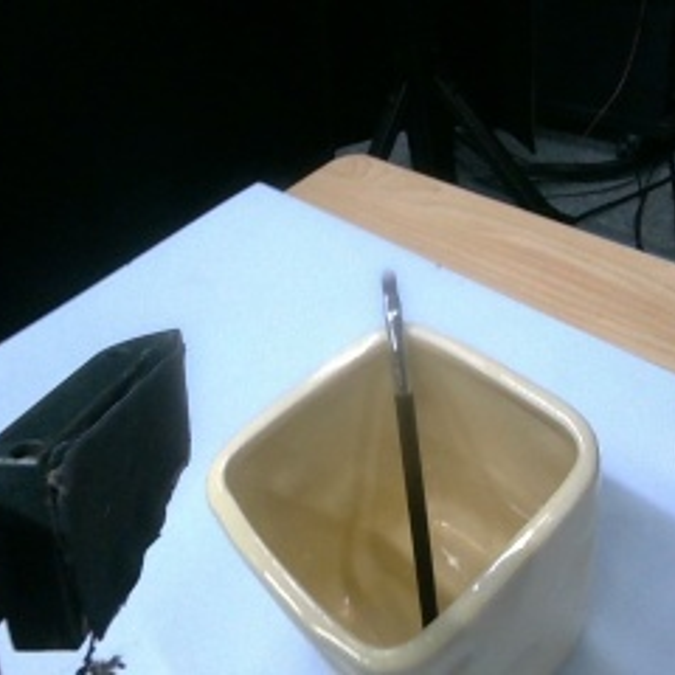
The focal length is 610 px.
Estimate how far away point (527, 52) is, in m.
1.380
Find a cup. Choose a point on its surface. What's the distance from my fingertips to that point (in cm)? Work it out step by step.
Where the fingertips would meet: at (421, 372), depth: about 11.2 cm
Cup: at (487, 572), depth: about 13.2 cm
Forward = object depth - fingertip depth = 13.2 - 11.2 = 2.0 cm
Right of the fingertips: about 1.6 cm
Down from the fingertips: about 4.4 cm
Total distance = sqrt(forward^2 + right^2 + down^2) = sqrt(2.0^2 + 1.6^2 + 4.4^2) = 5.1 cm
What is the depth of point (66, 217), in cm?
66.5
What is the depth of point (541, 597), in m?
0.151
